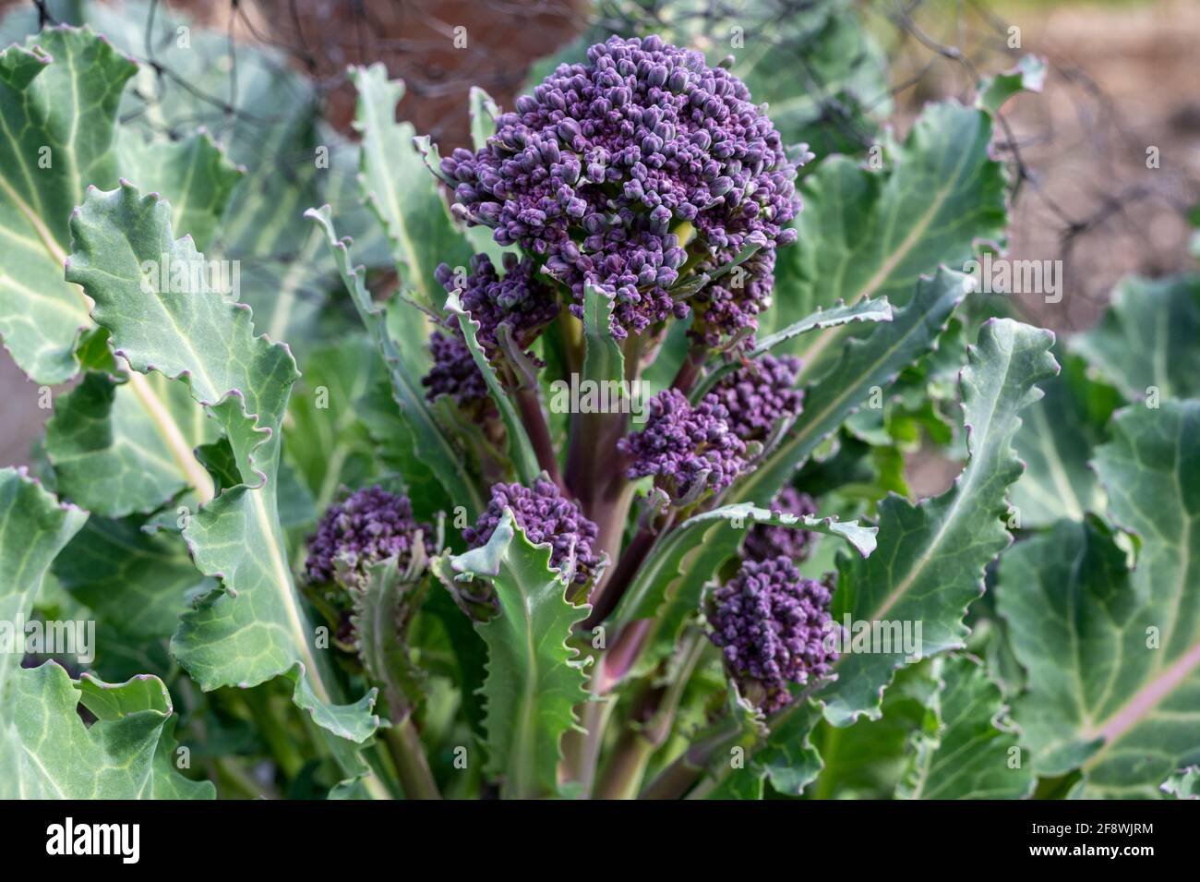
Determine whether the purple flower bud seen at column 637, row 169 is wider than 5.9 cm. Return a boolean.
true
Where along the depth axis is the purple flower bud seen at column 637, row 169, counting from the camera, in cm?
Estimated at 40.6 cm.
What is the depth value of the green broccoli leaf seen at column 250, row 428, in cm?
The depth is 41.4 cm.
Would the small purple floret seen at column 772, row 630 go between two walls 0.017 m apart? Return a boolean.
false
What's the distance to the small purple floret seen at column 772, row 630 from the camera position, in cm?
Roughly 44.9 cm.
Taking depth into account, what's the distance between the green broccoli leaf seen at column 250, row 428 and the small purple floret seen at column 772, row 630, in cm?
They're about 14.5 cm apart.
